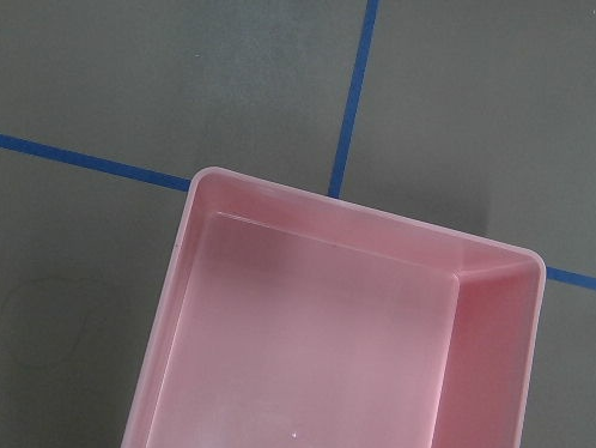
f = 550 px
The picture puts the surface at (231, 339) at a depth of 432 millimeters.
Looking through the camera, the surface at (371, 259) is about 464 millimeters away.
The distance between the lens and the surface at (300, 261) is 452 millimeters.
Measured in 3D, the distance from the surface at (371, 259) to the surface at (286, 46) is 196 millimeters.
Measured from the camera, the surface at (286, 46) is 480 millimeters away.
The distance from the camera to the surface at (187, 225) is 347 millimeters.
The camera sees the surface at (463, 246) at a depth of 393 millimeters.
